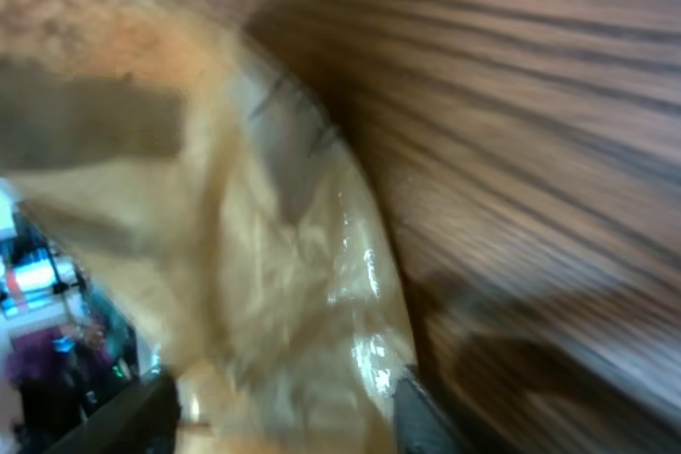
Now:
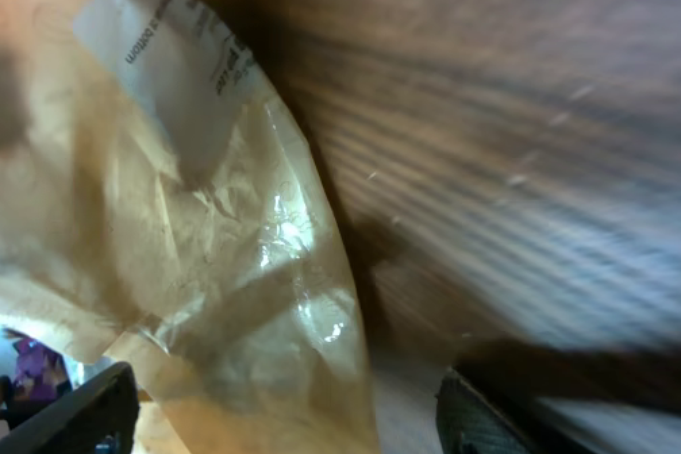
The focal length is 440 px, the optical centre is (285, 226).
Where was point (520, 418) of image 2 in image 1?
on the gripper
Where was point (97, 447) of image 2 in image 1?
on the gripper
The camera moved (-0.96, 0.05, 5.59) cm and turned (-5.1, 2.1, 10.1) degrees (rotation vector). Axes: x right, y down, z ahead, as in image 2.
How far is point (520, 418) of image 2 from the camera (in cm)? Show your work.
Match in image 1: it moves with the camera, so can't triangulate
Depth ≈ 6.8 cm
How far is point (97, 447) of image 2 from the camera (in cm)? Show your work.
Match in image 1: it moves with the camera, so can't triangulate
Depth ≈ 7.8 cm
